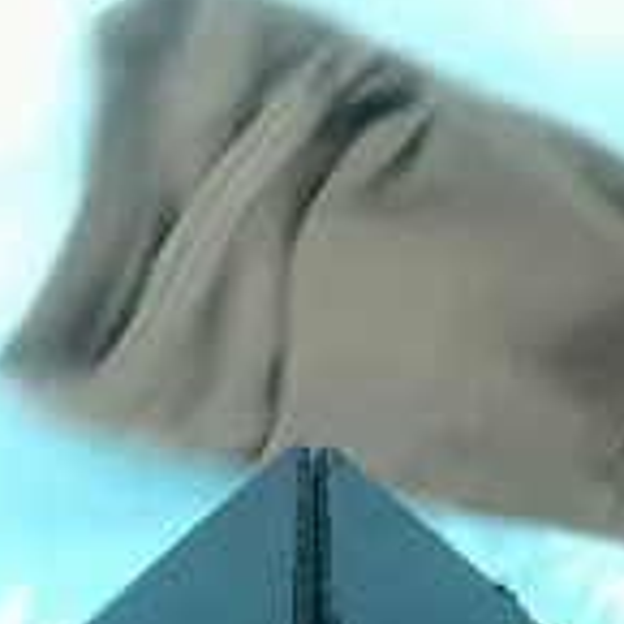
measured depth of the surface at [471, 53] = 403 mm.
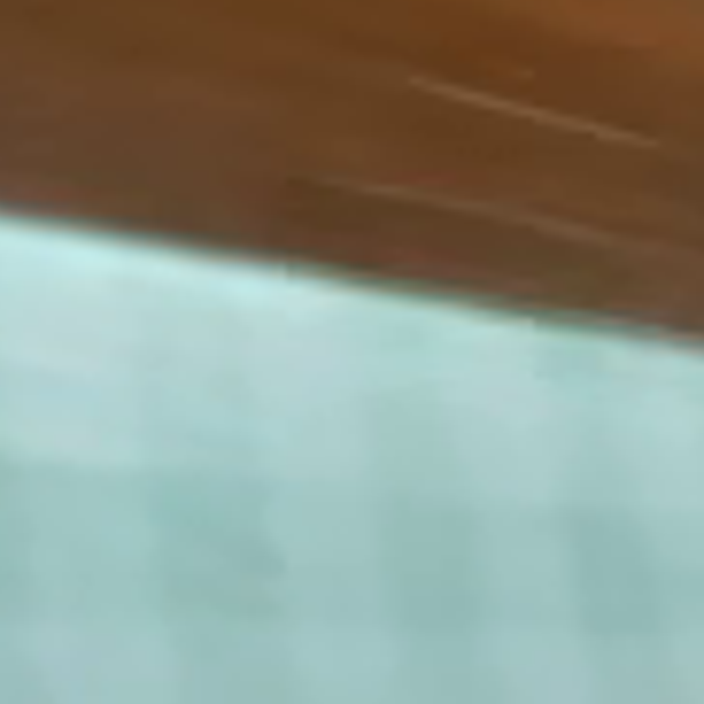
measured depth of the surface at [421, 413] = 557 mm.
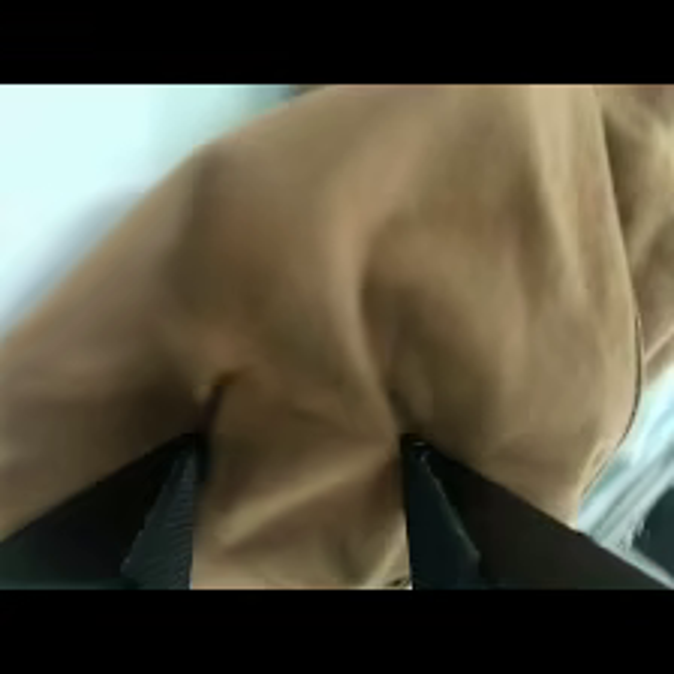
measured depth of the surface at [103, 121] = 136 mm.
